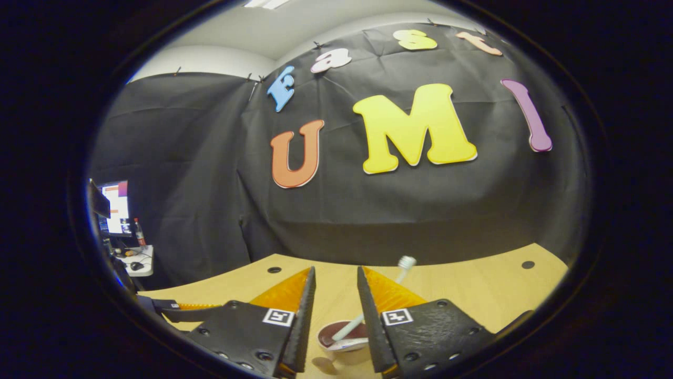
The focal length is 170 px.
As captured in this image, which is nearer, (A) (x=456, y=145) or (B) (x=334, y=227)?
(A) (x=456, y=145)

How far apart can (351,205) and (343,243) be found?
14.5 centimetres

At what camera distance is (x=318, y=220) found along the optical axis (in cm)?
57.3

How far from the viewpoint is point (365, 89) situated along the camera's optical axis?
512 mm

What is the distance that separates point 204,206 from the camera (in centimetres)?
70.8

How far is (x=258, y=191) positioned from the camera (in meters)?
0.779

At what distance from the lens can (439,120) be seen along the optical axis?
38.1 centimetres

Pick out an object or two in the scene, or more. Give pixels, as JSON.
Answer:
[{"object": "cup", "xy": [344, 343]}, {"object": "toothbrush", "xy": [405, 261]}, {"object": "desk", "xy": [473, 295]}, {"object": "monitor", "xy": [113, 208]}]

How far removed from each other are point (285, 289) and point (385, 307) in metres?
0.073

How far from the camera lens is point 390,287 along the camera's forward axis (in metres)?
0.104

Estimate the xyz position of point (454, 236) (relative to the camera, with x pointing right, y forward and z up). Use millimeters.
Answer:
(320, 372, -131)

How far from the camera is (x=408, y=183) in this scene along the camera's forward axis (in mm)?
440

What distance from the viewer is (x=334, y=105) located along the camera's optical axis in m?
0.588

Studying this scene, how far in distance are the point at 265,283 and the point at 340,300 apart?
23.9 cm

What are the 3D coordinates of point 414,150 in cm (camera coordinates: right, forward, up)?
(21.5, 43.1, 14.3)

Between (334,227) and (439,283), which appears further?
(334,227)

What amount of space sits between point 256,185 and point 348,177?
51.2 cm

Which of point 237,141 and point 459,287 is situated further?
point 237,141
